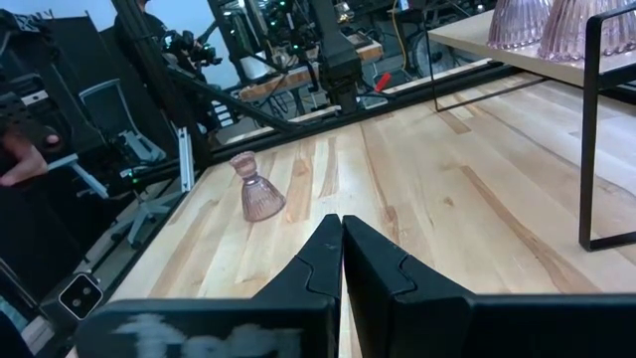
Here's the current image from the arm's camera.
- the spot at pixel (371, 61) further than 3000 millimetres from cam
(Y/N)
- N.
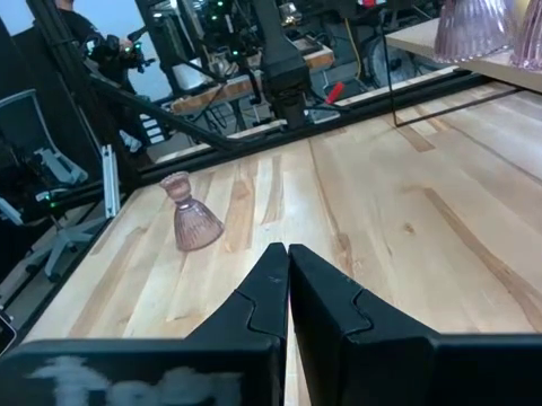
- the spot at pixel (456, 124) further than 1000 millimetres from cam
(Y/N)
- N.
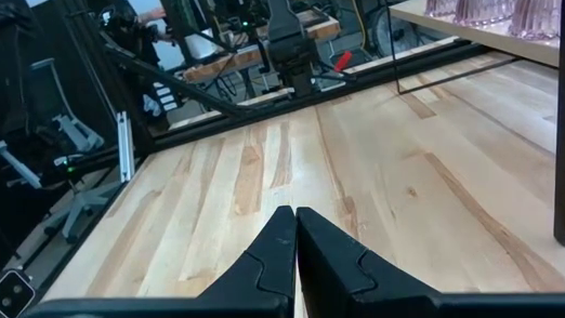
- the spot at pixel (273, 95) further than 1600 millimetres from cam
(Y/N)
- N.
